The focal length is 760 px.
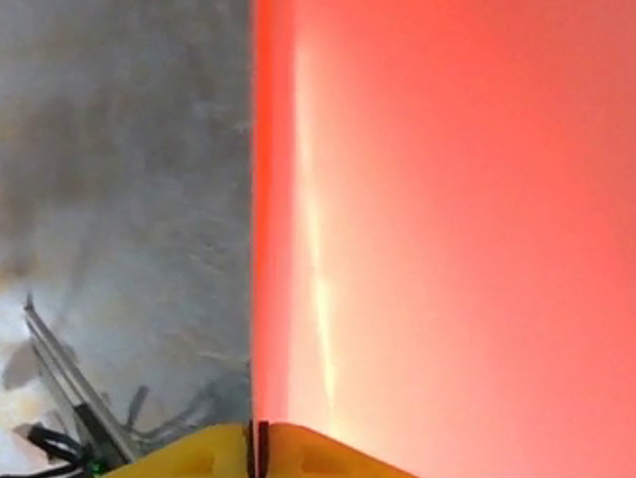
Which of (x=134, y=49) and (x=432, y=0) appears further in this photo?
(x=134, y=49)

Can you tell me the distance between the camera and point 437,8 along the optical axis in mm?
118

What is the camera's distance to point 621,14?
94mm

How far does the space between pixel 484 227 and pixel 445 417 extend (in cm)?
3.9

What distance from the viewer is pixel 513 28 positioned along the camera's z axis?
0.108m

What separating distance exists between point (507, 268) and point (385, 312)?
0.033 metres

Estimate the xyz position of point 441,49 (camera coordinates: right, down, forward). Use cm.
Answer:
(2.0, -3.0, 12.0)

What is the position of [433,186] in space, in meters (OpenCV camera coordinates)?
(0.019, -0.009, 0.129)

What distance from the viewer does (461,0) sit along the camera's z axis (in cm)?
11.4

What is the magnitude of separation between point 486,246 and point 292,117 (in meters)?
0.054

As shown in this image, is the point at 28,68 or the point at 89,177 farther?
the point at 28,68

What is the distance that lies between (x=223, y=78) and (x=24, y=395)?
0.658 metres

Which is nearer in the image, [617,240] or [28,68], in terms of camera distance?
[617,240]

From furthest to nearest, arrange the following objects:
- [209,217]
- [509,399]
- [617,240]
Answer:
[209,217]
[509,399]
[617,240]

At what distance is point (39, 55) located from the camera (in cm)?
38.4

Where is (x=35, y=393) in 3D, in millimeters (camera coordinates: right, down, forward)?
(-290, 158, 770)

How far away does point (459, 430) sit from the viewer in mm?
139

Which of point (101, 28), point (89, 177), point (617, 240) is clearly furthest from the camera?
point (89, 177)

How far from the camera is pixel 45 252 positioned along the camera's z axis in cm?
54.2

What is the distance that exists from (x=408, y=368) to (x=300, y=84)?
0.060 metres

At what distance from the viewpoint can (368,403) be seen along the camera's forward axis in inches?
6.31

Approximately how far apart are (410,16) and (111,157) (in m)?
0.223

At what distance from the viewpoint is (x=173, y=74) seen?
230mm
